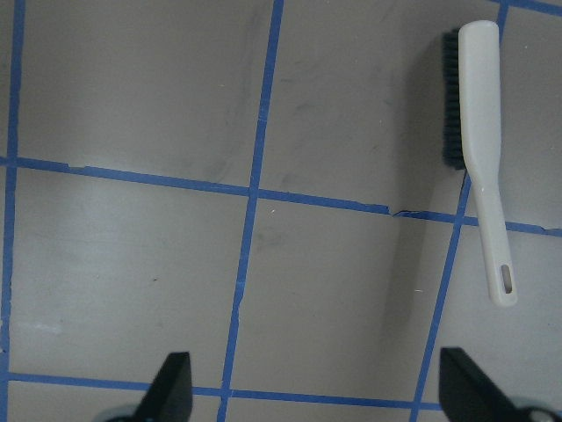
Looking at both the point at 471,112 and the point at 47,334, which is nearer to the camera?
the point at 471,112

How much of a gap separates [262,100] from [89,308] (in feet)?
0.961

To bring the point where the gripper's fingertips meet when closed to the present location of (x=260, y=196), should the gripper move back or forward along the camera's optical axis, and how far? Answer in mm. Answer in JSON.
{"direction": "forward", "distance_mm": 280}

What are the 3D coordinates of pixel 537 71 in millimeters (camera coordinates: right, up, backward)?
(278, 151, -446)

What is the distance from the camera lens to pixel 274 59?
41.6 cm

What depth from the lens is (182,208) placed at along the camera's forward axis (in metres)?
0.434

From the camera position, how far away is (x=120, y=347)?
455 mm

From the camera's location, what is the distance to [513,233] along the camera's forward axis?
1.570 ft

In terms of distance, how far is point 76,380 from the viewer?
0.457m

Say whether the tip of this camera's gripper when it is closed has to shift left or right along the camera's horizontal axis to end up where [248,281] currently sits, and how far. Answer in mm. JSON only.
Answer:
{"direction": "left", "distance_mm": 54}

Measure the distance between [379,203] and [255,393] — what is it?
267 millimetres

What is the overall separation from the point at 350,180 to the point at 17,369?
42.5cm

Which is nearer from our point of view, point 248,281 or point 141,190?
point 141,190

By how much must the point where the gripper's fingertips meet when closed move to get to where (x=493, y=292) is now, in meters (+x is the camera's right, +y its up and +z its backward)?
(0.190, -0.022, -0.235)

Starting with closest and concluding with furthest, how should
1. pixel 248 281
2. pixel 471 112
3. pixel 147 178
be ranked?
pixel 471 112 → pixel 147 178 → pixel 248 281

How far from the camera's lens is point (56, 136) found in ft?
1.336

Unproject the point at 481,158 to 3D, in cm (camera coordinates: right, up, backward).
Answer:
(19.4, 4.9, -40.3)

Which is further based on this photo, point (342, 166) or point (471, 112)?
point (342, 166)

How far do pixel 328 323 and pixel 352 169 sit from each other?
182 mm

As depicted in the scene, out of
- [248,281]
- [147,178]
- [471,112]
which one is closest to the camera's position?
[471,112]

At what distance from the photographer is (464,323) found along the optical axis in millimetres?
494

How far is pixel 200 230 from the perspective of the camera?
440mm

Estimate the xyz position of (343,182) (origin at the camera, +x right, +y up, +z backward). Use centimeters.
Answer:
(6.3, 2.8, -44.6)

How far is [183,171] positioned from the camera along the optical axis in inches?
16.80

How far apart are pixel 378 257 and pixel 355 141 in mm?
134

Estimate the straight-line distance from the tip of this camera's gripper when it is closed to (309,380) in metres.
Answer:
0.359

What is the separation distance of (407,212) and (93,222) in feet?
1.124
